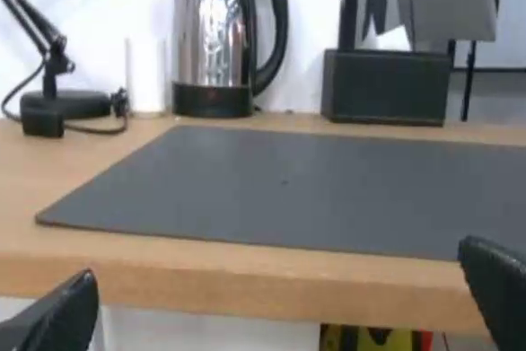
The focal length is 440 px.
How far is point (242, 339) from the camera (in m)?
1.093
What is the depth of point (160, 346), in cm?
111.9
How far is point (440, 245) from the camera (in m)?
0.258
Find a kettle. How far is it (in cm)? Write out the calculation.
Pixel: (217, 78)
Edge pixels: (173, 24), (287, 25)
Size in the image = sqrt((287 - 173)**2 + (25 - 24)**2) = 114 px
Real size ~ 20.3 cm
Distance = focal length * real size / size in the image = 440 * 20.3 / 114 = 78.4 cm
